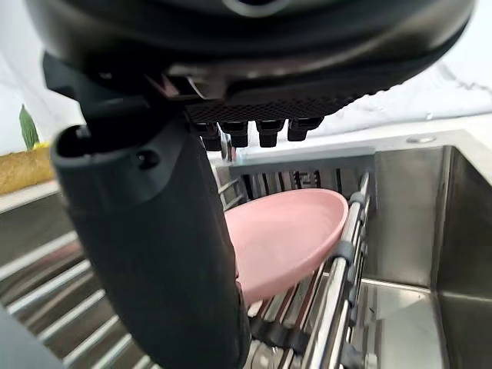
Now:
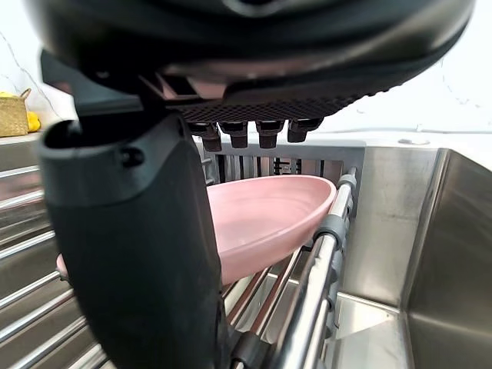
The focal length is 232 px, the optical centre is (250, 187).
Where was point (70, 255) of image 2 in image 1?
on the gripper
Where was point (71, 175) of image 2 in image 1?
on the gripper
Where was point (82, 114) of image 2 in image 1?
on the gripper
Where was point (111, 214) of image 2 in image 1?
on the gripper
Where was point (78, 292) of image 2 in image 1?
on the gripper
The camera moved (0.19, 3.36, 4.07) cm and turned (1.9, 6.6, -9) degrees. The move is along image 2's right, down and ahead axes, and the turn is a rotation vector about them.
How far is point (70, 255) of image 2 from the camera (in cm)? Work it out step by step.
In image 1: it moves with the camera, so can't triangulate
Depth ~ 4.9 cm
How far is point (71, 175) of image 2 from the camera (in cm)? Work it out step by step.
In image 1: it moves with the camera, so can't triangulate
Depth ~ 4.4 cm
